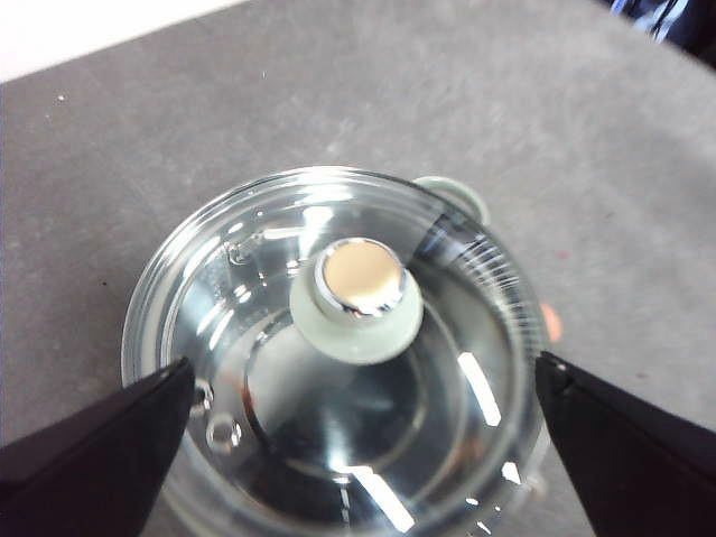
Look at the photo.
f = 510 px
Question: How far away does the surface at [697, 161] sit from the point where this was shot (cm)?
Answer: approx. 61.0 cm

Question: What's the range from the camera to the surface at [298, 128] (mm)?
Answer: approx. 565 mm

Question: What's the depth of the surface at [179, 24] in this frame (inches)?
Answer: approx. 25.2 in

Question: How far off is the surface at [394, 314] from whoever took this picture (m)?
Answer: approx. 0.253 m

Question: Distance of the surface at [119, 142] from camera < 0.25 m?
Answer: no

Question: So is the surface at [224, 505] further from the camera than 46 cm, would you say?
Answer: no

